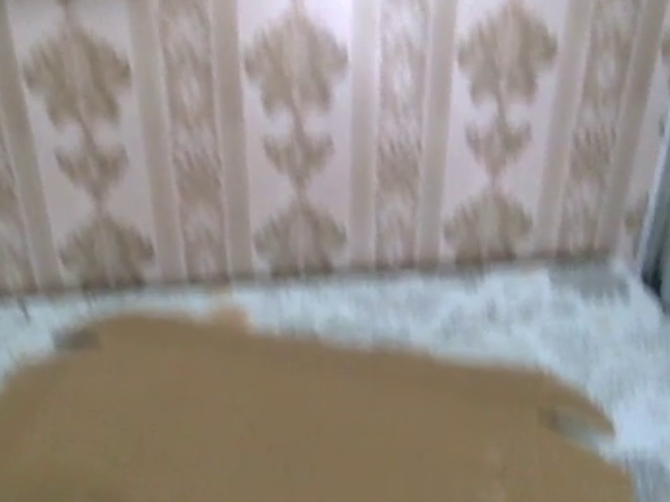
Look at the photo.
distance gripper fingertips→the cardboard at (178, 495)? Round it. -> 31 cm away.
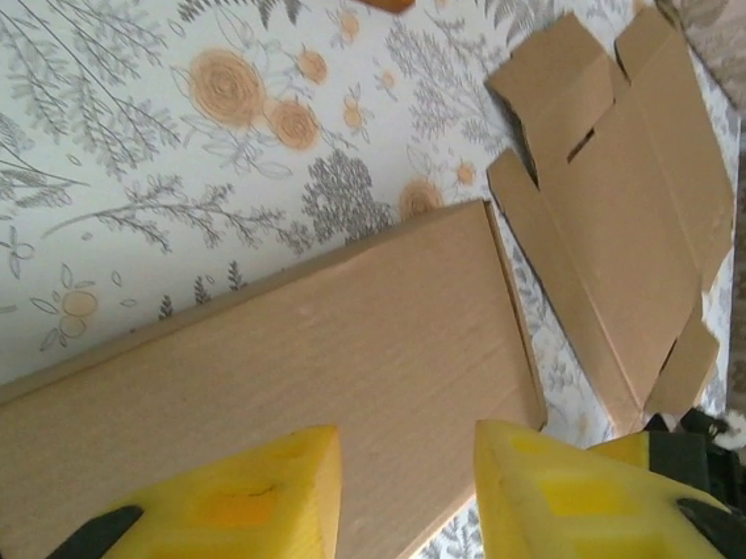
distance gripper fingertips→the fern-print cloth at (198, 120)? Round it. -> 22 cm away.
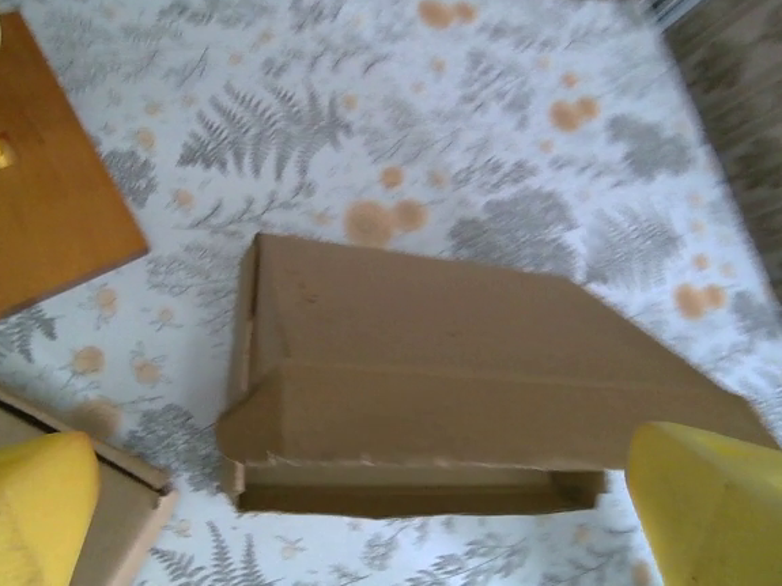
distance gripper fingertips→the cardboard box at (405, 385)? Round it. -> 14 cm away.
